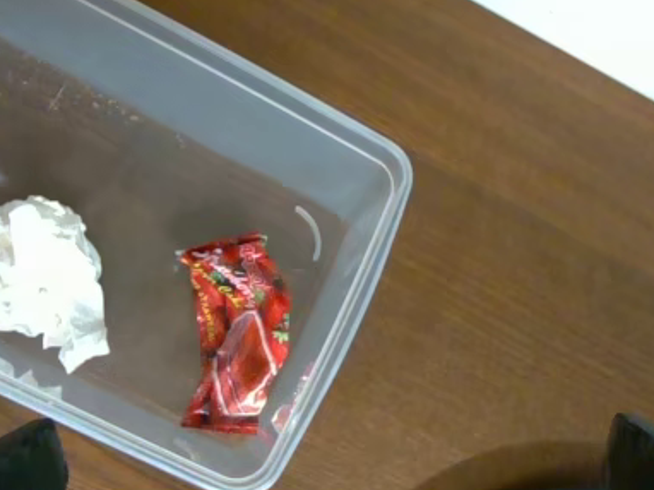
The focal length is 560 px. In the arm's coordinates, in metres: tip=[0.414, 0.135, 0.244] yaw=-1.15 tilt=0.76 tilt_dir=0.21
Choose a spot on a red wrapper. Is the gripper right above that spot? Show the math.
Red wrapper: pixel (240, 292)
Spot straight below the gripper: (257, 420)
Gap right in the image ≈ -0.013 m
Gap up in the image ≈ 0.072 m
Image right, in the arm's axes = (cos(yaw), sin(yaw)) = (cos(-1.15), sin(-1.15)) = (0.408, -0.913)
Image up, in the arm's axes = (-sin(yaw), cos(yaw)) = (0.913, 0.408)
Move = gap right · image right + gap up · image up = -0.013 · (0.408, -0.913) + 0.072 · (0.913, 0.408) = (0.060, 0.041) m
New position = tip + move = (0.414, 0.135) + (0.060, 0.041) = (0.474, 0.176) m
Distance to move = √(0.060² + 0.041²) = 0.073 m
Lined up (within 0.02 m)? 0.073 ≥ 0.02, so no
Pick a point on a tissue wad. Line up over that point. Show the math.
Tissue wad: pixel (26, 288)
Spot straight below the gripper: (257, 420)
Gap right in the image ≈ -0.126 m
Gap up in the image ≈ 0.066 m
Image right, in the arm's axes = (cos(yaw), sin(yaw)) = (cos(-1.15), sin(-1.15)) = (0.408, -0.913)
Image up, in the arm's axes = (-sin(yaw), cos(yaw)) = (0.913, 0.408)
Move = gap right · image right + gap up · image up = -0.126 · (0.408, -0.913) + 0.066 · (0.913, 0.408) = (0.009, 0.142) m
New position = tip + move = (0.414, 0.135) + (0.009, 0.142) = (0.423, 0.277) m
Distance to move = √(0.009² + 0.142²) = 0.142 m
Lined up before the move (within 0.02 m)? 0.142 ≥ 0.02, so no
